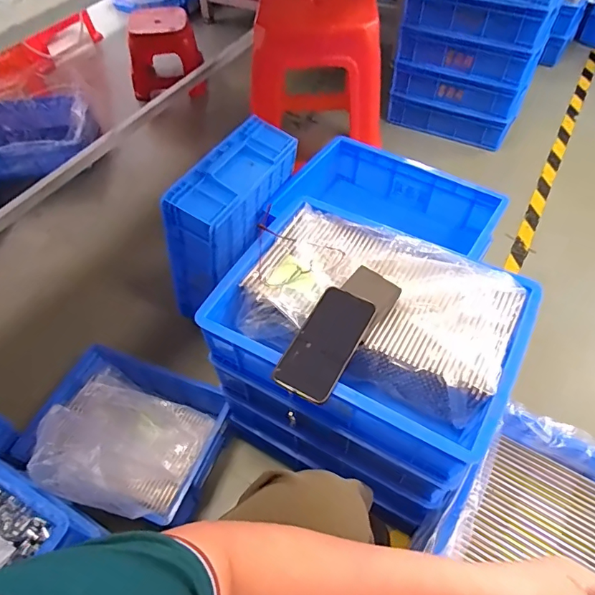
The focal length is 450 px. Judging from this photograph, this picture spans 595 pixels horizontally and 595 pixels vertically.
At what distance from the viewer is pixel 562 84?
172.1cm

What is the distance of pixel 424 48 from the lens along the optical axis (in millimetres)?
1398

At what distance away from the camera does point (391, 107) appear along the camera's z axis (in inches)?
61.47

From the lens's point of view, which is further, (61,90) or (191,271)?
(61,90)

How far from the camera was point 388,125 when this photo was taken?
5.558ft

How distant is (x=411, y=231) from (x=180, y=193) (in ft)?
1.747

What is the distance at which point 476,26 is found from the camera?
1307 millimetres

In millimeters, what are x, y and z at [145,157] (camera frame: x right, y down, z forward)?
(-532, -489, 1611)

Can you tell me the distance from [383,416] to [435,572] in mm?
231

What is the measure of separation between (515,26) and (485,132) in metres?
0.290

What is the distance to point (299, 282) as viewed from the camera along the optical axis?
66.4 centimetres

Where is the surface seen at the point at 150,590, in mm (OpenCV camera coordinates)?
(-86, 171, 251)

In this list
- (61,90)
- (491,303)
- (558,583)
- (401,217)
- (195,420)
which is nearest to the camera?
(558,583)

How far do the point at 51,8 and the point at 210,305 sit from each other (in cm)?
37.2

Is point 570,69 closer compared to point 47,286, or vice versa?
point 47,286

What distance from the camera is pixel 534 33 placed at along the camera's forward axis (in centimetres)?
125.0

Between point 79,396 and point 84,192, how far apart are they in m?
0.750

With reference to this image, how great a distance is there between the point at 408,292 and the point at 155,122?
125.9cm

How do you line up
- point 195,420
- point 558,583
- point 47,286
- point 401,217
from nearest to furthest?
point 558,583 < point 195,420 < point 401,217 < point 47,286

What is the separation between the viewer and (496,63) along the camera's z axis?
134.1 cm

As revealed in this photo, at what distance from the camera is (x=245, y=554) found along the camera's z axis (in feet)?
1.057

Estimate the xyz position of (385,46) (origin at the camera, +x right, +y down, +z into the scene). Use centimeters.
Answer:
(37.6, -107.2, 200.8)

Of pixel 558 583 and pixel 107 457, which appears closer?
pixel 558 583
